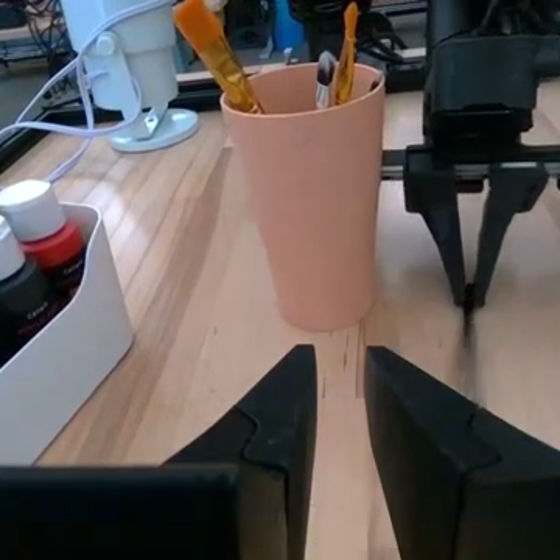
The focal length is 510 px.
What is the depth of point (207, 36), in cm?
20.6
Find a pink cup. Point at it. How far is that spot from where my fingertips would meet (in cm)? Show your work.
Where the fingertips would meet: pixel (343, 372), depth ≈ 11.0 cm
Pink cup: pixel (308, 150), depth ≈ 21.7 cm
Ahead = object depth − fingertip depth = 21.7 − 11.0 = 10.7 cm
Right of the fingertips ≈ -0.5 cm
Down from the fingertips ≈ -7.7 cm
Total distance = √(ahead² + right² + down²) = √(10.7² + (-0.5)² + (-7.7)²) = 13.2 cm
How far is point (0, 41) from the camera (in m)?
1.804
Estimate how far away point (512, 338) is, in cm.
26.8
